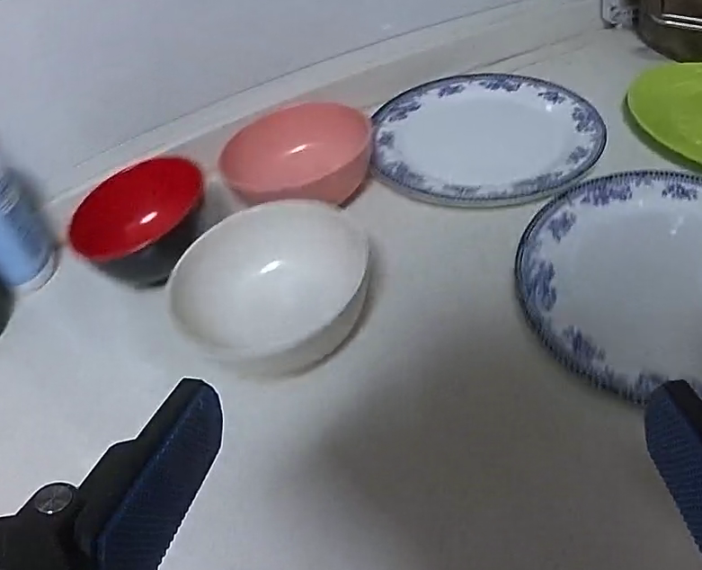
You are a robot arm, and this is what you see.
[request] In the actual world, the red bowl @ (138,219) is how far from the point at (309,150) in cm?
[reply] 15.7 cm.
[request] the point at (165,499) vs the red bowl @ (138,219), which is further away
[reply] The red bowl @ (138,219).
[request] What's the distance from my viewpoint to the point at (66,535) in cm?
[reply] 6.9 cm.
